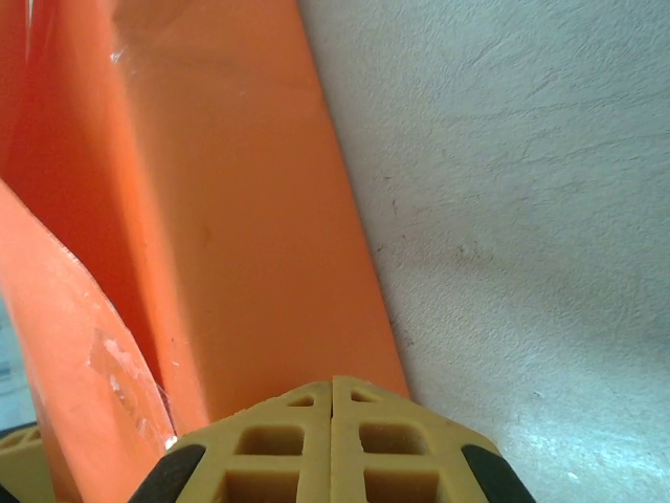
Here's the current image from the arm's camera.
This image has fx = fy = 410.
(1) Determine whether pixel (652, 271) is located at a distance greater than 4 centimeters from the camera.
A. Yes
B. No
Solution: A. Yes
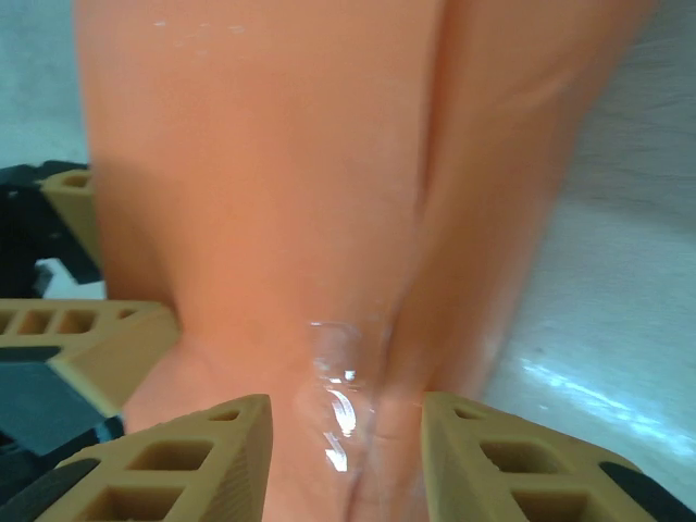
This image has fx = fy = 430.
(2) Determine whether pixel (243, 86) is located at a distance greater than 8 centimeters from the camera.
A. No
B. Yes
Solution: B. Yes
